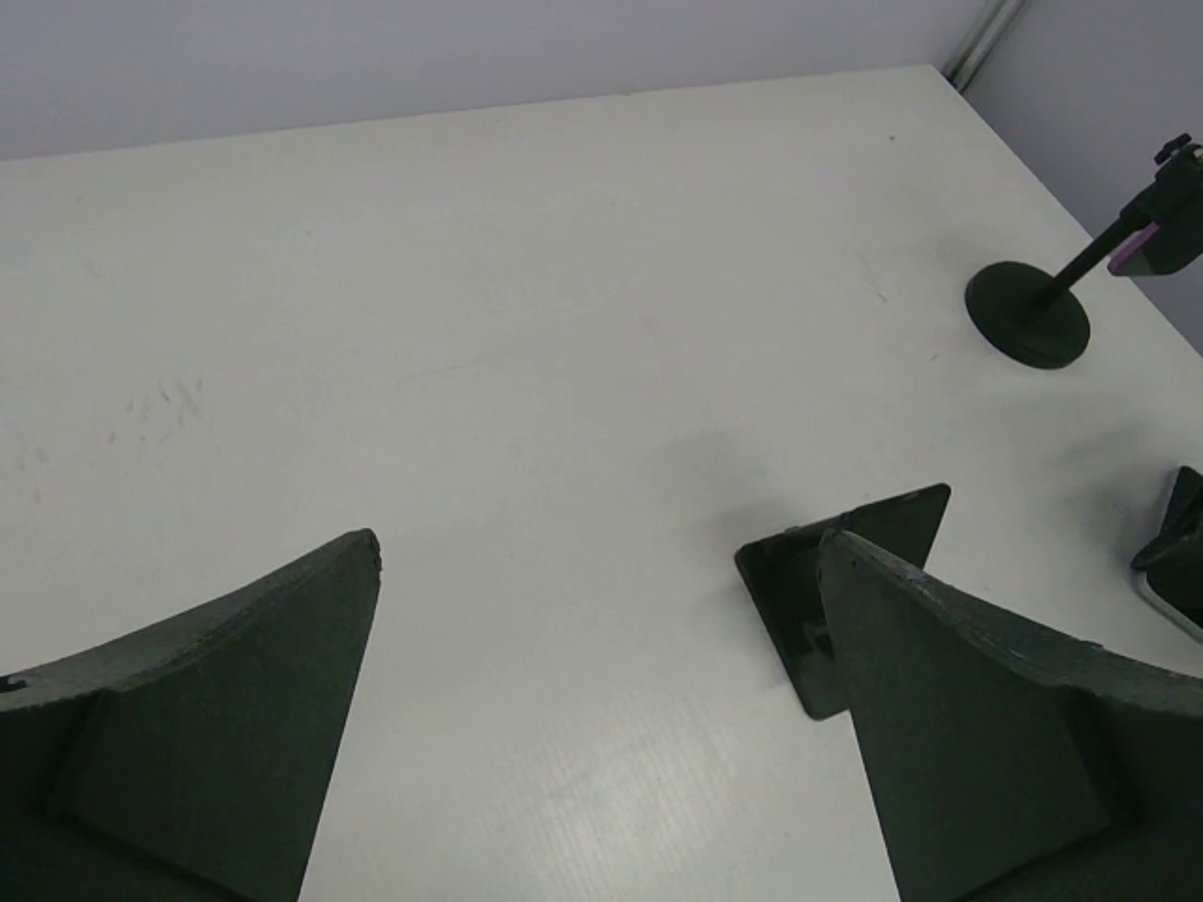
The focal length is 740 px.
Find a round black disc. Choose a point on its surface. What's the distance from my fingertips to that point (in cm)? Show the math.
Where the fingertips would meet: at (598, 547), depth ~ 14.9 cm
Round black disc: at (1038, 337), depth ~ 62.3 cm
Forward = object depth - fingertip depth = 62.3 - 14.9 = 47.4 cm
Right of the fingertips ~ 37.0 cm
Down from the fingertips ~ -12.4 cm
Distance = sqrt(forward**2 + right**2 + down**2) = sqrt(47.4**2 + 37.0**2 + (-12.4)**2) = 61.4 cm
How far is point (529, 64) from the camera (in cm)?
62.2
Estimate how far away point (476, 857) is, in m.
0.36
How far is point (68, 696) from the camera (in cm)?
7.0
